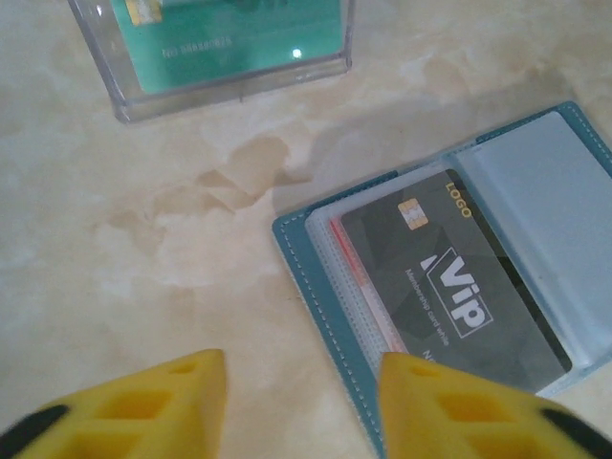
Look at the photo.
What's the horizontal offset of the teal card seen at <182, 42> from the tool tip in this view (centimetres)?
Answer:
4.7cm left
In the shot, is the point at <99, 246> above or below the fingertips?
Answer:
above
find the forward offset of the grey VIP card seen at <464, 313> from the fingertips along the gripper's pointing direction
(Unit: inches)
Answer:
1.6in
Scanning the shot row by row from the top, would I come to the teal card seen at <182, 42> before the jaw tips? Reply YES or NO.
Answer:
YES
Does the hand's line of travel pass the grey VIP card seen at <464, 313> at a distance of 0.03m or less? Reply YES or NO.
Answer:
NO
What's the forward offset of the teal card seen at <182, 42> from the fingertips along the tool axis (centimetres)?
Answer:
9.1cm
